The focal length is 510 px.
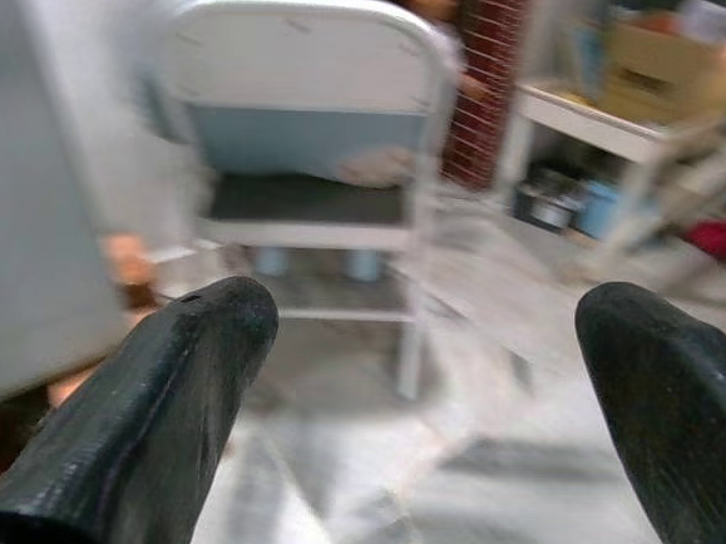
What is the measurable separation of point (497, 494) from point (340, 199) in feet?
1.946

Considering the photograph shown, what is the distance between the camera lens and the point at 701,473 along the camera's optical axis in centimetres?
6.4

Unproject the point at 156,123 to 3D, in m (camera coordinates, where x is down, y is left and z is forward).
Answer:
(-0.242, 0.338, 0.832)

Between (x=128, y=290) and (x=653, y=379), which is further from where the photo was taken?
(x=128, y=290)

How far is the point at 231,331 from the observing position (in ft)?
0.278

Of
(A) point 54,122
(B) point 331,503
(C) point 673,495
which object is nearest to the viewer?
(C) point 673,495

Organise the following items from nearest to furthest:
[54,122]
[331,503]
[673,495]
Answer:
[673,495], [54,122], [331,503]

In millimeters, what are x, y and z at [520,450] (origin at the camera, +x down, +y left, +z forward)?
(343, -302, 959)

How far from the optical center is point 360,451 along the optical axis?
94.4 centimetres

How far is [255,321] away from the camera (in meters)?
0.096

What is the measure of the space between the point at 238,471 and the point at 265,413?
130 millimetres

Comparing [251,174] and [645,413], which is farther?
[251,174]

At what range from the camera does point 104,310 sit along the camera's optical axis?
80.8 centimetres

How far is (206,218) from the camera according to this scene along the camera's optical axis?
2.823 ft

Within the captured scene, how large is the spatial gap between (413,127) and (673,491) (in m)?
0.794

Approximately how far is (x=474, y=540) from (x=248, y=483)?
397mm

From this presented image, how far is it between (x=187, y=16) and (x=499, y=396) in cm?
88.5

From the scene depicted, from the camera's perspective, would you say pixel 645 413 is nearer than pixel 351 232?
Yes

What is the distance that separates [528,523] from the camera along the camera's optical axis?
0.851 metres

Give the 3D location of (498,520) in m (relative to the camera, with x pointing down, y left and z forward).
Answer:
(0.425, -0.231, 0.854)

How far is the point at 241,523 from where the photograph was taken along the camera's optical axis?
0.840m

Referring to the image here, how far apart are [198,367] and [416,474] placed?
0.921 meters

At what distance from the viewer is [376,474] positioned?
91.2 centimetres
